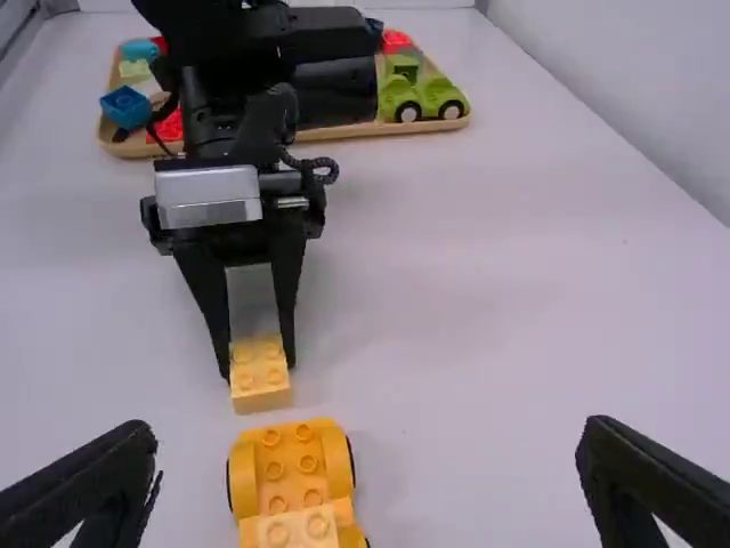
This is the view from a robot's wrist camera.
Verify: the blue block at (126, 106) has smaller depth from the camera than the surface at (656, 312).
no
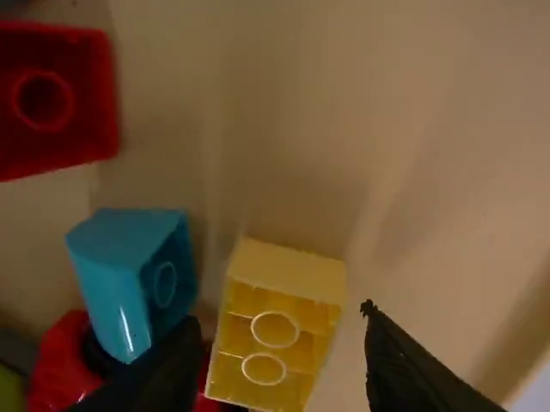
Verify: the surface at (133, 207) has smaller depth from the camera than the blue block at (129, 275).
no
